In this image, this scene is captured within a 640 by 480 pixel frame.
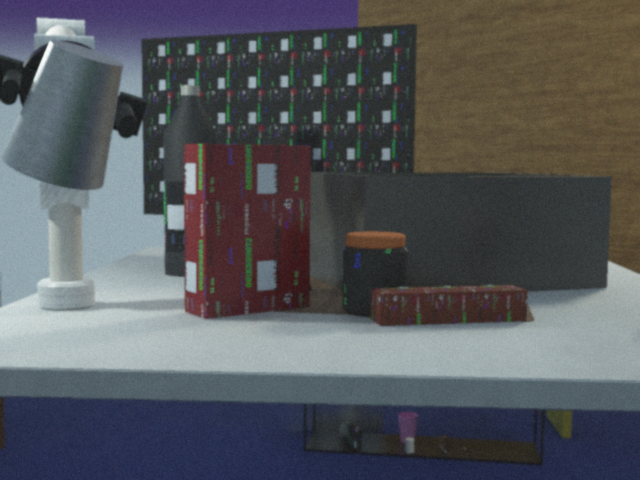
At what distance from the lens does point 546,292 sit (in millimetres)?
1248

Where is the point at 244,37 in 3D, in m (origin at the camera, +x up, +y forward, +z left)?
(0.388, 1.618, 0.145)

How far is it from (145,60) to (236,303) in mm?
840

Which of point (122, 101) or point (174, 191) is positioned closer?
point (122, 101)

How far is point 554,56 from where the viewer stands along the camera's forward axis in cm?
539.8

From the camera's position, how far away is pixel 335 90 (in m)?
1.556

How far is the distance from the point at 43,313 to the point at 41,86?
48.4 cm

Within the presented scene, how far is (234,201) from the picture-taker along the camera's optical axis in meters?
1.024

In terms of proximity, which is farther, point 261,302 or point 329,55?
point 329,55

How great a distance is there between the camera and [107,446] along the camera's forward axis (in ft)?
10.819

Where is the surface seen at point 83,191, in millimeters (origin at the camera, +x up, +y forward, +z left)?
(61, 1064, 298)

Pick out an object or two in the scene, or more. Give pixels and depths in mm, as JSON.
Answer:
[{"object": "jar", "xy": [371, 268], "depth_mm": 1023}]

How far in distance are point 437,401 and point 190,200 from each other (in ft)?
1.390

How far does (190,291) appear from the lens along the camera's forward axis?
3.423ft

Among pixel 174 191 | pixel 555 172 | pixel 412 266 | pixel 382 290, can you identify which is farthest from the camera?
pixel 555 172

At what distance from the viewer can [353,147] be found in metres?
1.552

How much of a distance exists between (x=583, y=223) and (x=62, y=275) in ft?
2.464

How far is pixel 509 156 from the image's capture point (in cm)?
573.6
